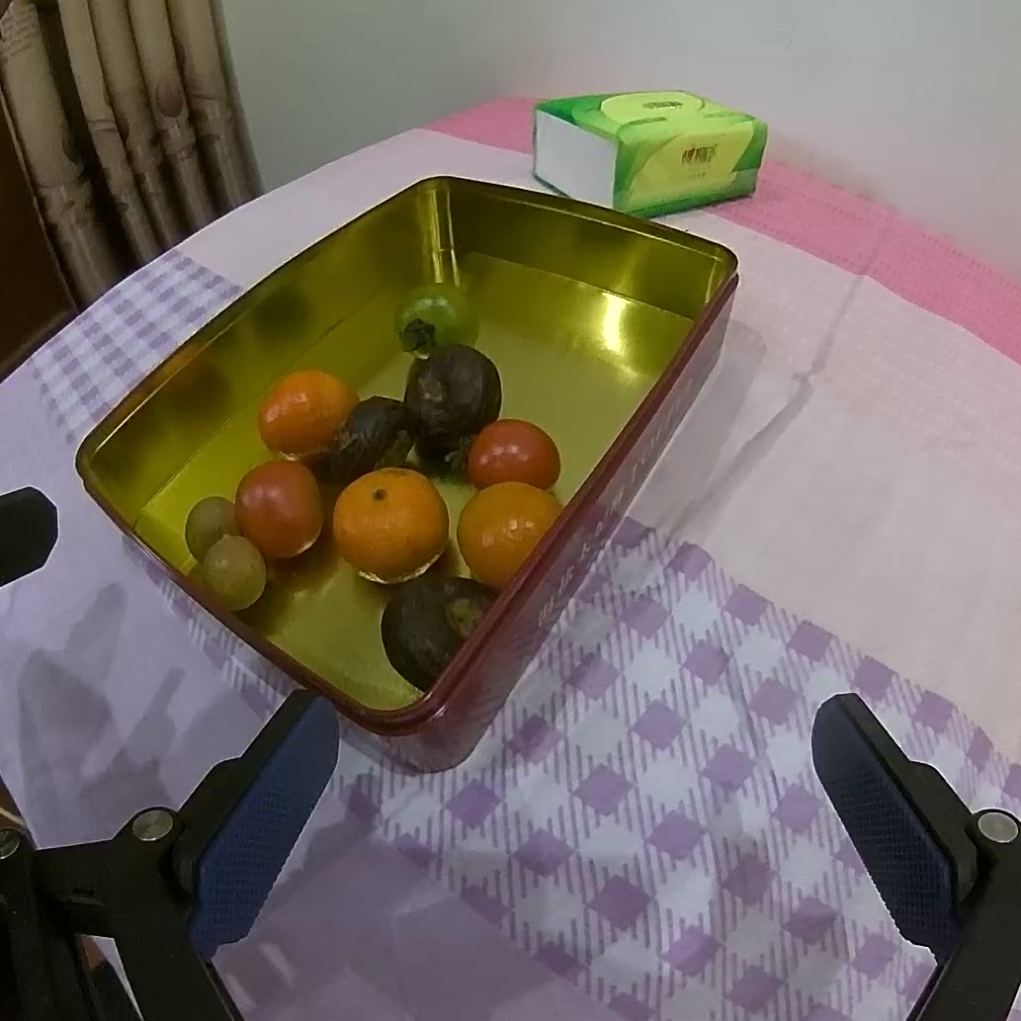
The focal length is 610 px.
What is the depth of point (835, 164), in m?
0.411
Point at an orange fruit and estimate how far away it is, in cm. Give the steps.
Location: (391, 517)
Opposite edges: (343, 556), (438, 493)
Span in pixels = √((438 − 343)² + (556 − 493)²) = 114 px
Real span ≈ 3.7 cm
Distance = focal length × real span / span in pixels = 610 × 3.7 / 114 = 19.8 cm
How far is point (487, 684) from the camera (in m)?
0.155
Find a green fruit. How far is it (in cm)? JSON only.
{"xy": [232, 570], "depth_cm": 17.7}
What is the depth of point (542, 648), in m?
0.191
